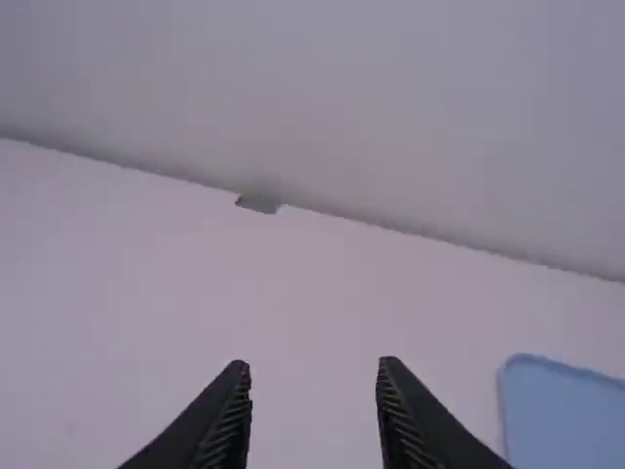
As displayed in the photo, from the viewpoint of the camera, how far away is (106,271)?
46.4 centimetres

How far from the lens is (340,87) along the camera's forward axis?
48.6 centimetres

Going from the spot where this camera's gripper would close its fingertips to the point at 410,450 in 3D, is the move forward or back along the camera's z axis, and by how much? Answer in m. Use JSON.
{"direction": "back", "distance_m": 0.029}

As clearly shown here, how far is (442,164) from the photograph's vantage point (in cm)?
51.1

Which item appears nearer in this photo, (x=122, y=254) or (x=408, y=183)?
(x=122, y=254)

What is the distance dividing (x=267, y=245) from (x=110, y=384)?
0.244 m

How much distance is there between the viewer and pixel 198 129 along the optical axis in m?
0.583

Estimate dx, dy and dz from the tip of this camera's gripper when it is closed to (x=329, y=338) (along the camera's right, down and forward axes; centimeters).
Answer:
(1.7, 7.3, 32.1)

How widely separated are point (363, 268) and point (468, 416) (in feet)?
0.686

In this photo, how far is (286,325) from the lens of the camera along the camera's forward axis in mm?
424

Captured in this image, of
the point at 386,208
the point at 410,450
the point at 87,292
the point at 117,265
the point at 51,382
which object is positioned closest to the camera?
the point at 410,450

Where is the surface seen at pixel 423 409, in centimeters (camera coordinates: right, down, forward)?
(1.9, 3.0, 6.6)

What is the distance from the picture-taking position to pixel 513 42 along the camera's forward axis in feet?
1.333

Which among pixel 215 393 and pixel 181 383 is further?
pixel 181 383

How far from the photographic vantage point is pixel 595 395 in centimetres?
38.3

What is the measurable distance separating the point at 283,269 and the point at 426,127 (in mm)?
256

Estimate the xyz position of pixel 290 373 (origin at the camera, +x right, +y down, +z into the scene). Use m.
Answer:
(-0.023, 0.134, 0.381)

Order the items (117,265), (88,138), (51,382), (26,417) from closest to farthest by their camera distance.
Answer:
(26,417)
(51,382)
(117,265)
(88,138)

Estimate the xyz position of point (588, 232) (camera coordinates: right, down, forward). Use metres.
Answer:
(0.367, -0.009, 0.506)

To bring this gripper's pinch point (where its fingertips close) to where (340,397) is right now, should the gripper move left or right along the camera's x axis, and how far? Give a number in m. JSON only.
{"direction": "right", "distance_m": 0.025}

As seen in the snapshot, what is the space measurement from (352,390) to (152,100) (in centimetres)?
49.7

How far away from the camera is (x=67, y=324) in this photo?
40.3 cm

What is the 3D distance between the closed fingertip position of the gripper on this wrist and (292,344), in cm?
32.2

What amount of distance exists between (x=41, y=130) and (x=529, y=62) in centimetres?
77.0

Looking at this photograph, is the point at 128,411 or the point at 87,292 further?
the point at 87,292

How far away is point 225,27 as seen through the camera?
1.571 ft

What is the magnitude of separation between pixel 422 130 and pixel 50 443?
0.505 meters
